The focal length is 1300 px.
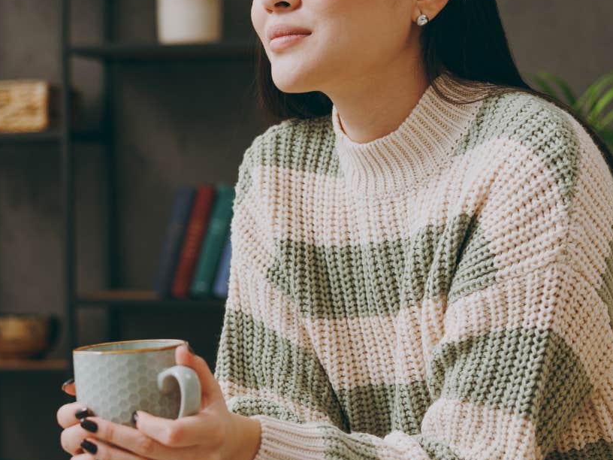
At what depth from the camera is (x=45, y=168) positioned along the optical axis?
10.2 ft

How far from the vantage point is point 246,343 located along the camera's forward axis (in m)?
1.34

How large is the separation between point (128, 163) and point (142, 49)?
37 centimetres

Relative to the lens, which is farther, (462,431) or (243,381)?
(243,381)

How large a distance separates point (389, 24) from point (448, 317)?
29cm

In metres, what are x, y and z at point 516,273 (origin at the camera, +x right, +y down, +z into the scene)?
(0.18, 0.04, 1.11)

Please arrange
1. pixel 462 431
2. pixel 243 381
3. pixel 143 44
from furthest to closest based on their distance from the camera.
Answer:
1. pixel 143 44
2. pixel 243 381
3. pixel 462 431

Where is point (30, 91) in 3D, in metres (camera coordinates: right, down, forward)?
(-0.61, -0.31, 2.85)

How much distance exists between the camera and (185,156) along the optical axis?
306cm

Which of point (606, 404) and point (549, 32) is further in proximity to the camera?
point (549, 32)

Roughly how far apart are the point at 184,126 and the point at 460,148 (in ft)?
6.19

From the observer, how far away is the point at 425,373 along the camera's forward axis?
1233mm

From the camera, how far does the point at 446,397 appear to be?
112 centimetres

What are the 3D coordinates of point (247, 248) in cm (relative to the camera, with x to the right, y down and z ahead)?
(-6, 2, 136)

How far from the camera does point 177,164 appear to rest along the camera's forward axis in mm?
3068

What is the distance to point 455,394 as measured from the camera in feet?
3.65

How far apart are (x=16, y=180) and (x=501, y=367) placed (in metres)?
2.22

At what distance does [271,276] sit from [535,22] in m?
1.77

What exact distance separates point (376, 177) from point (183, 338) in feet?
6.05

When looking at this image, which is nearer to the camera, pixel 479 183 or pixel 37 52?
pixel 479 183

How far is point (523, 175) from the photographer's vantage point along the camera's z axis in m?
1.14

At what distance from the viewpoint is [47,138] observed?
2.84 metres

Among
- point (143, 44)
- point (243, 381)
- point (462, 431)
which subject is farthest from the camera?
point (143, 44)
